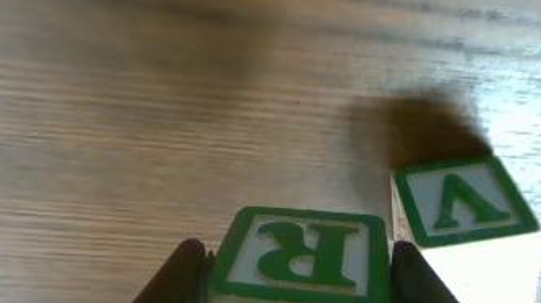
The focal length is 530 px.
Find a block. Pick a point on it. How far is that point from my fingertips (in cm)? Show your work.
Where the fingertips would meet: pixel (294, 270), depth ≈ 9.5 cm
Block: pixel (297, 280), depth ≈ 8.3 cm
Ahead = object depth − fingertip depth = 8.3 − 9.5 = -1.2 cm
Right of the fingertips ≈ 0.1 cm
Down from the fingertips ≈ -0.2 cm
Distance = √(ahead² + right² + down²) = √((-1.2)² + 0.1² + (-0.2)²) = 1.2 cm
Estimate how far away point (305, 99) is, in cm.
13.6
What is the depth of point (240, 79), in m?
0.132
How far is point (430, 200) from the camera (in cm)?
13.4
